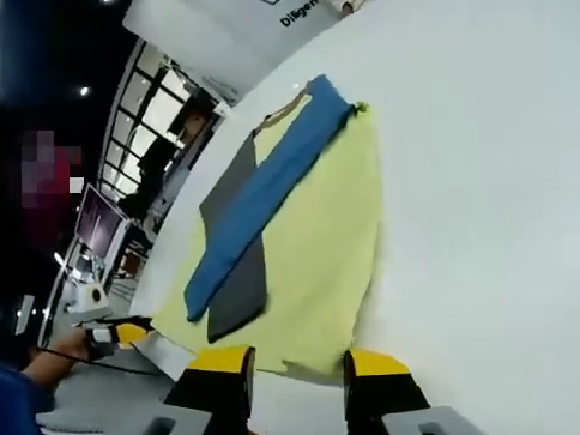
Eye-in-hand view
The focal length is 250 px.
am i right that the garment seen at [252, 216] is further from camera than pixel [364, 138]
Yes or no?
yes
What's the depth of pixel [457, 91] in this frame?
0.161 metres
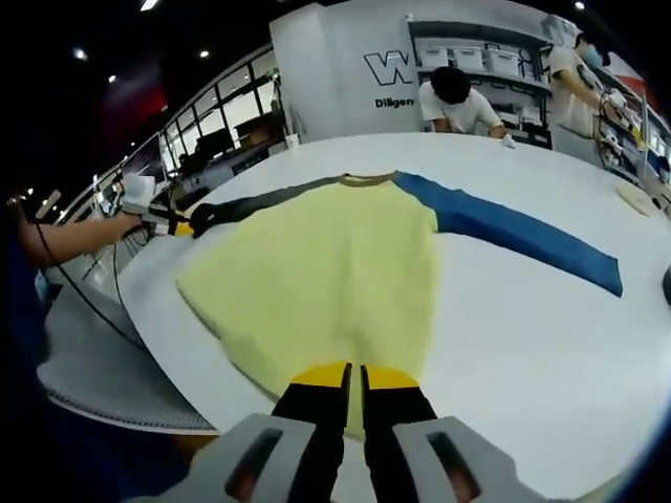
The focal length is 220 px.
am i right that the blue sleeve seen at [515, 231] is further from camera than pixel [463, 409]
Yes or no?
yes
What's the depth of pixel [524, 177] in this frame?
0.384 metres
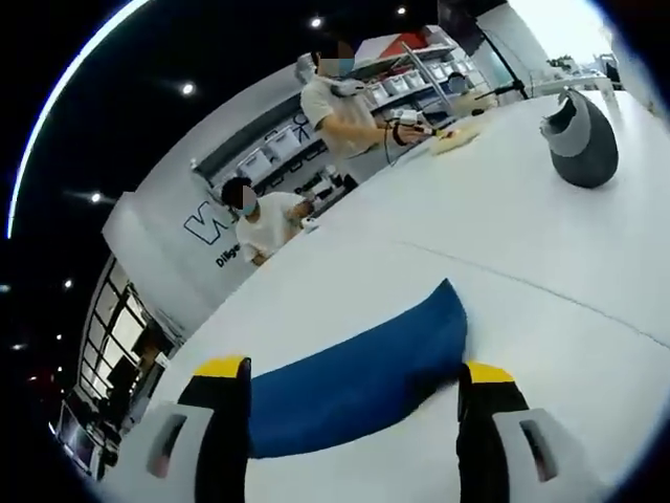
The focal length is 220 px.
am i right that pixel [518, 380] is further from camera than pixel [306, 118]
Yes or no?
no
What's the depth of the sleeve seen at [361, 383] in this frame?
0.153 metres
